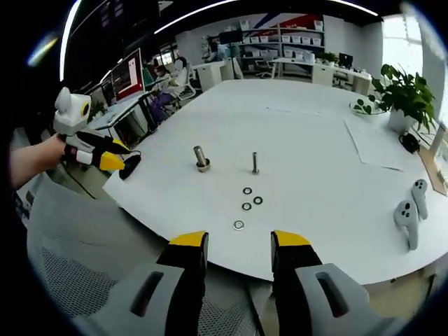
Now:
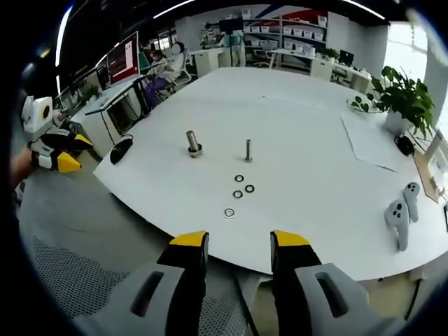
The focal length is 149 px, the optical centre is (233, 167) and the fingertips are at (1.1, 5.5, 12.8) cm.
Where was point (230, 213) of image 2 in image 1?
[240, 225]
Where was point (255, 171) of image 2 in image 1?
[262, 182]
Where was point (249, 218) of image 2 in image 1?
[258, 229]
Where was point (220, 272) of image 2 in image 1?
[231, 282]
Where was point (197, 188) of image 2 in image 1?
[205, 202]
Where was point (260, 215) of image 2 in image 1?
[269, 226]
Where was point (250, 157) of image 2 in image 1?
[257, 170]
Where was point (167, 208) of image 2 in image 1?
[177, 222]
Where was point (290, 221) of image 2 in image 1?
[297, 229]
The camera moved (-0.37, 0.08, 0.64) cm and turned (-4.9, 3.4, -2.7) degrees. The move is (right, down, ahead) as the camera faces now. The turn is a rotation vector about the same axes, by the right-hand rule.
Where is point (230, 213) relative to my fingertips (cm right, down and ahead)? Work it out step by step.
In image 1: (240, 225)
Lens distortion: small
Corrected for the turn = (240, 225) rotated by (4.9, -3.4, 2.7) degrees = (229, 211)
Disparity in y = 211 - 213 = -2 px, too small to triangulate
Estimated depth ≈ 26.2 cm
Right of the camera ≈ -0.5 cm
Down from the camera ≈ 8.4 cm
Offset = (right, down, depth) - fingertips = (-0.5, 8.4, 26.2) - (1.1, 5.5, 12.8) = (-1.6, 2.9, 13.4) cm
Between the fingers? no
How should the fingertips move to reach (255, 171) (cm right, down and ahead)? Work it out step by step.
In image 1: (262, 182)
Lens distortion: small
Corrected for the turn = (262, 182) rotated by (4.9, -3.4, 2.7) degrees = (252, 170)
Disparity in x = 252 - 255 = -3 px, too small to triangulate
Estimated depth ≈ 32.1 cm
Right of the camera = (x - centre x) × depth / focal length = (255 - 233) × 32.1 / 149 = 4.7 cm
Down from the camera = (y - centre y) × depth / focal length = (171 - 167) × 32.1 / 149 = 0.9 cm
Offset = (right, down, depth) - fingertips = (4.7, 0.9, 32.1) - (1.1, 5.5, 12.8) = (3.6, -4.6, 19.3) cm
Between the fingers? no
